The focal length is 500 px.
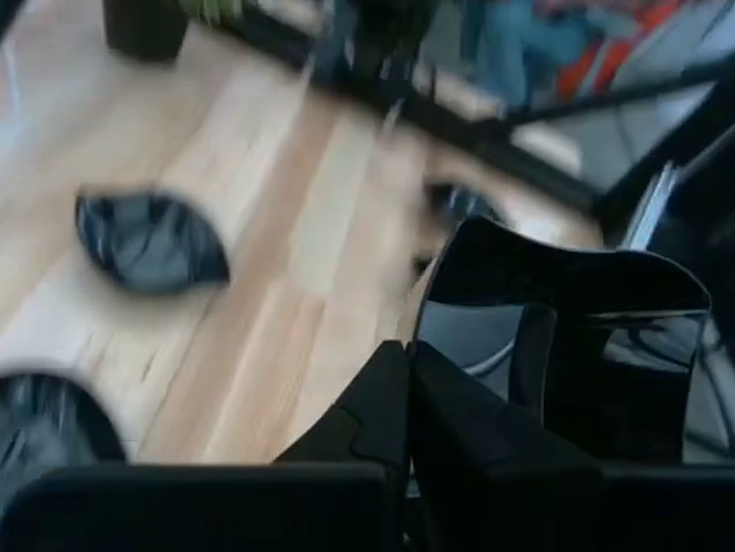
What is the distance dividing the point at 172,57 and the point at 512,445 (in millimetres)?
512

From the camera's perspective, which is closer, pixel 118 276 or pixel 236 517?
pixel 236 517

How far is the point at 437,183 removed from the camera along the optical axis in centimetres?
53.8

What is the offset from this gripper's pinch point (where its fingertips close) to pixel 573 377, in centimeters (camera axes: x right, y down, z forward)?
(4.7, 0.7, 2.4)

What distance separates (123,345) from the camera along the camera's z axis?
0.971ft

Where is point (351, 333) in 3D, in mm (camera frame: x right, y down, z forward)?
(-12, 43, 375)

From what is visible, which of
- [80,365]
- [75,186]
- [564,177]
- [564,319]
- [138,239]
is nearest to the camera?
[564,319]

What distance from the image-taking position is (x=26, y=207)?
1.061 feet

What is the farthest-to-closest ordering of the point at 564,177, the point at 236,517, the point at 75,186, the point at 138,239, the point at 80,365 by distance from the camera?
the point at 564,177 → the point at 75,186 → the point at 138,239 → the point at 80,365 → the point at 236,517

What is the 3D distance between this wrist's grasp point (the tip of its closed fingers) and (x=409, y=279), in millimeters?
330

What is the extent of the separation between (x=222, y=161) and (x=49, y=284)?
0.181 m

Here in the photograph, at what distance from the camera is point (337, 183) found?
0.478m

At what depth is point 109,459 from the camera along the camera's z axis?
0.760ft

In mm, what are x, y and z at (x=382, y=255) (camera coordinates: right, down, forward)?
(13, -18, 442)

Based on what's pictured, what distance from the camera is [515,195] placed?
602mm

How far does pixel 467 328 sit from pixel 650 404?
5.2cm

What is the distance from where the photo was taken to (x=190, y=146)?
423 mm

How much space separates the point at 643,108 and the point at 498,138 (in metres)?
0.162

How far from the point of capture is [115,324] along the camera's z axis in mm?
302

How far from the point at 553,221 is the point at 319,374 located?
0.391m

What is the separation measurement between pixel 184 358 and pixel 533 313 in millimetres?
241

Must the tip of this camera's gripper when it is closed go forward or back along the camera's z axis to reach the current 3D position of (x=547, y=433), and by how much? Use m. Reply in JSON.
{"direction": "back", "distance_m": 0.044}

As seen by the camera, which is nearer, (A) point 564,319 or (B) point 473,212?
(A) point 564,319

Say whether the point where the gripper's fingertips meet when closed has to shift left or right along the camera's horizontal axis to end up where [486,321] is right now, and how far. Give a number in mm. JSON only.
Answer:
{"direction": "right", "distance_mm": 22}

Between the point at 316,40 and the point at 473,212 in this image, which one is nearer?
the point at 473,212

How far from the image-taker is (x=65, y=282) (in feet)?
0.999

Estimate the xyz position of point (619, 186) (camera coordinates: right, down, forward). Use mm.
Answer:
(314, -112, 620)
